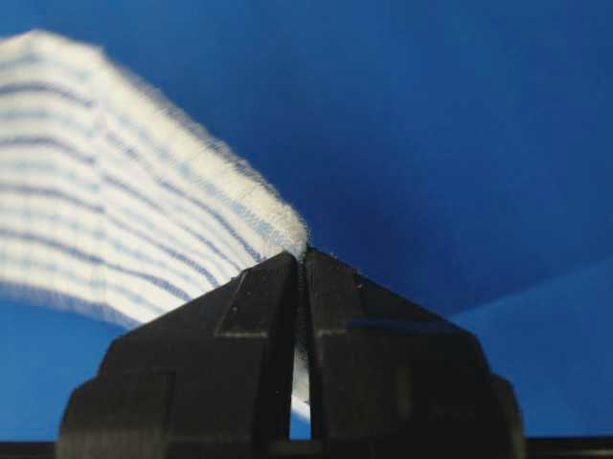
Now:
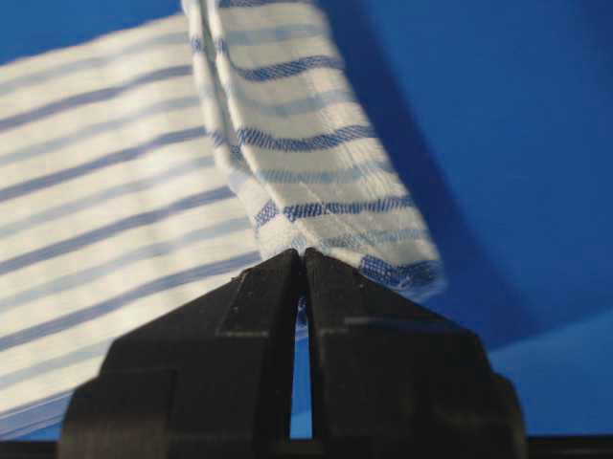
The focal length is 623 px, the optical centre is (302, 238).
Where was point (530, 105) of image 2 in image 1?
[440, 162]
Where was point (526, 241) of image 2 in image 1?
[437, 257]
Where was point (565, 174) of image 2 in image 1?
[465, 209]
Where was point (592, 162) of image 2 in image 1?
[484, 200]
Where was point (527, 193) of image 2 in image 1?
[438, 223]
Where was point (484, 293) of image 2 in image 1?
[407, 294]
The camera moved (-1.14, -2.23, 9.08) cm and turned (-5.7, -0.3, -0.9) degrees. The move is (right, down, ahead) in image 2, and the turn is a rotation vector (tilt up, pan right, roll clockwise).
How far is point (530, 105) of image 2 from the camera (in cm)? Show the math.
Same point in image 1: (440, 162)
Lens distortion: small
With the camera's turn undone = (440, 162) rotated by (5.7, 0.3, 0.9) degrees = (448, 100)
Parallax in x = 448 − 530 = -82 px
Pixels from centre = 448 − 302 = 146 px
Depth = (focal length × move right − pixels from centre × move ahead) / parallax = (623 × (-1.14) − 146 × 9.08) / (-82) = (-710.22 − 1325.68) / (-82) = -2035.9 / (-82) = 24.8 cm
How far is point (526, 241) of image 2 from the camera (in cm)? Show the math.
Same point in image 1: (437, 257)
Lens distortion: small
With the camera's turn undone = (437, 257) rotated by (5.7, 0.3, 0.9) degrees = (441, 197)
Parallax in x = 441 − 526 = -85 px
Pixels from centre = 441 − 302 = 139 px
Depth = (focal length × move right − pixels from centre × move ahead) / parallax = (623 × (-1.14) − 139 × 9.08) / (-85) = (-710.22 − 1262.12) / (-85) = -1972.34 / (-85) = 23.2 cm
